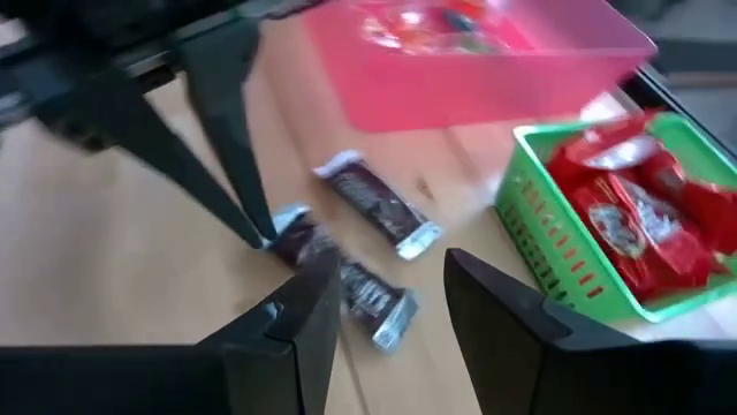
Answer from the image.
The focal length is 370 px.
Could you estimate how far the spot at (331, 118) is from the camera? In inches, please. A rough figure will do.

roughly 10 inches

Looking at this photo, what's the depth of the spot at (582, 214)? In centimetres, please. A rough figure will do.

roughly 22 centimetres

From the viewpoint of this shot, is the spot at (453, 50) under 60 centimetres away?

yes

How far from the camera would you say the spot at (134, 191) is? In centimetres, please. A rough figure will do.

roughly 20 centimetres

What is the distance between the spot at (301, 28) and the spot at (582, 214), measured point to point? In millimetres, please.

roughly 259 millimetres

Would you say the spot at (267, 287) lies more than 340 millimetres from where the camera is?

no

